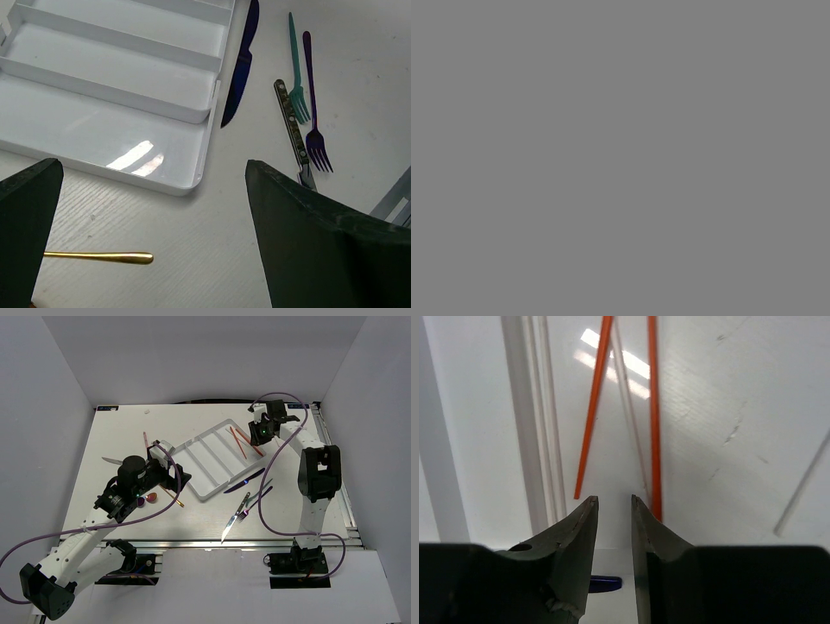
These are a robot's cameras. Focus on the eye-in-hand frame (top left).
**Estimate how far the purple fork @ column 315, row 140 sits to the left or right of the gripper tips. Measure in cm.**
right 19.3 cm

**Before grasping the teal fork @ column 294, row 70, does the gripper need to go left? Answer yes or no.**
no

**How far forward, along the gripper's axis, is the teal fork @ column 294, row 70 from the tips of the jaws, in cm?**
approx. 27.1 cm

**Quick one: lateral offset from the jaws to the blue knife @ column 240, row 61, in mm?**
right 105 mm

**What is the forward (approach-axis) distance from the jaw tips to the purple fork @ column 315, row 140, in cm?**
approx. 17.6 cm

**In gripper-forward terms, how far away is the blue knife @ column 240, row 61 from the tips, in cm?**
approx. 27.7 cm

